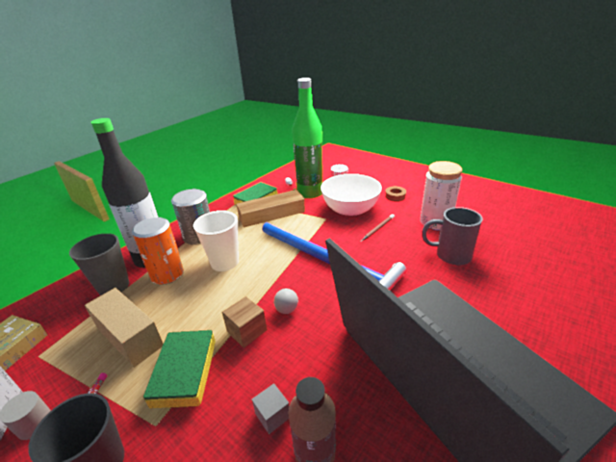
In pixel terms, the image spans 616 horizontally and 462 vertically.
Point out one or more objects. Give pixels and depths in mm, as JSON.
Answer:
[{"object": "cylinder", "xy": [23, 414], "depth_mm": 441}, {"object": "bottle", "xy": [307, 145], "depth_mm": 882}, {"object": "box", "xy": [125, 326], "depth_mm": 533}, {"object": "can", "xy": [190, 213], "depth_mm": 755}]

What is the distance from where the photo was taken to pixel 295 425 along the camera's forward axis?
0.36 m

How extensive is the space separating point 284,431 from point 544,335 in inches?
16.84

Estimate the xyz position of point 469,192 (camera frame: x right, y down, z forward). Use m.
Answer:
(0.440, -0.106, 0.954)

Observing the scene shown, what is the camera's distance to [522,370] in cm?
49.2

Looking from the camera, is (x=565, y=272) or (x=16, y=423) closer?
(x=16, y=423)

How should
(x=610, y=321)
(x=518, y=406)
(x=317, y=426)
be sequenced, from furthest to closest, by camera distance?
(x=610, y=321) → (x=317, y=426) → (x=518, y=406)

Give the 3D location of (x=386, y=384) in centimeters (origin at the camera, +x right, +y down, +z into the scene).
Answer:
(11.2, 21.8, 49.7)

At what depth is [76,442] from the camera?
42.4 cm

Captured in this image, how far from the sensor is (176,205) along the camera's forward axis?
748 mm

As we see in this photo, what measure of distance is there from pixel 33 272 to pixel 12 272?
121 millimetres

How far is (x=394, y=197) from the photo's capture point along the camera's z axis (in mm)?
922

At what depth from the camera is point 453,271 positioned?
68.8 centimetres

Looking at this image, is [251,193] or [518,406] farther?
[251,193]

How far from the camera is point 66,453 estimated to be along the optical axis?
0.41 metres

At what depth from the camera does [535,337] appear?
1.807 feet

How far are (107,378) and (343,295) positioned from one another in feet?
1.24

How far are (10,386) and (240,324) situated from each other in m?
0.32
